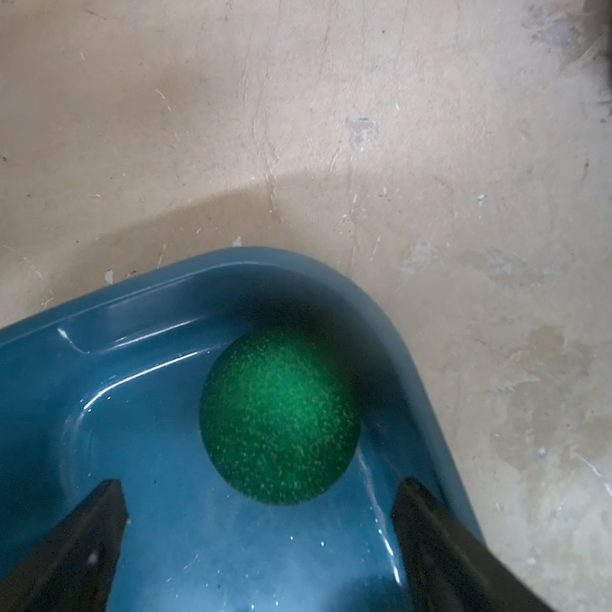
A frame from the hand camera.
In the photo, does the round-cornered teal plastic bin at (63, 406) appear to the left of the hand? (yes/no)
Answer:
yes
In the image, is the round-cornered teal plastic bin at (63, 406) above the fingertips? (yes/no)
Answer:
Yes.
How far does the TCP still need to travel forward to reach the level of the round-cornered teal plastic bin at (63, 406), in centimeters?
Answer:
Close to 5.8 centimeters.
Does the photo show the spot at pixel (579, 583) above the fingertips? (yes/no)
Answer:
No.
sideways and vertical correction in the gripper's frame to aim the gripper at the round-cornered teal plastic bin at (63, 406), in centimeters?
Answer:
You'd move 9.0 centimeters to the left and 2.1 centimeters down.
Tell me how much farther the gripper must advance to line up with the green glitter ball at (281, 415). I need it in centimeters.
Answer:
Approximately 2.0 centimeters.
